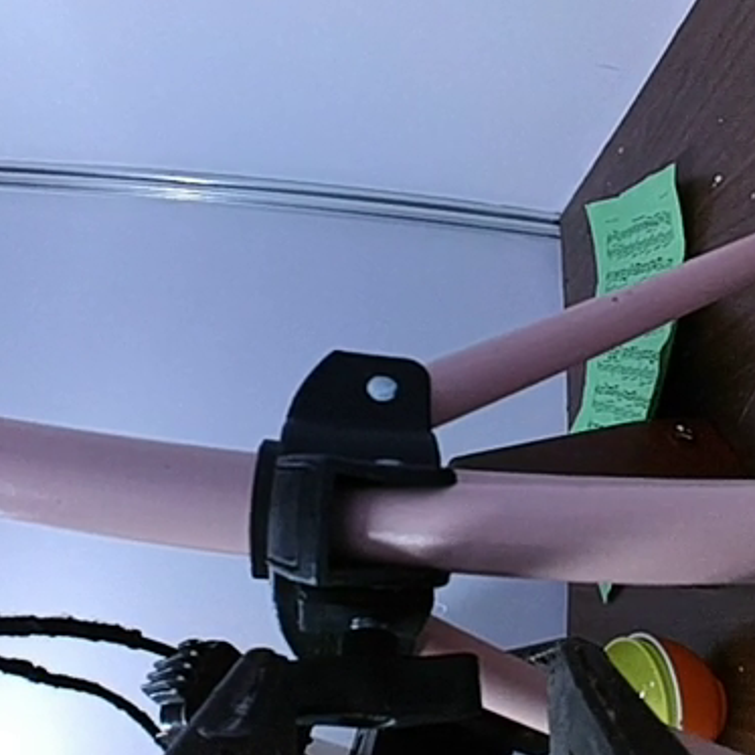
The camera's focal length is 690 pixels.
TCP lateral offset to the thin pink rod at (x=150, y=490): Left: 1.7 inches.
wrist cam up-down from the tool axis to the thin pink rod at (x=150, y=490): Up: 0.7 inches.
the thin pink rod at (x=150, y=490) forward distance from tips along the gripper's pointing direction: 0.8 inches.
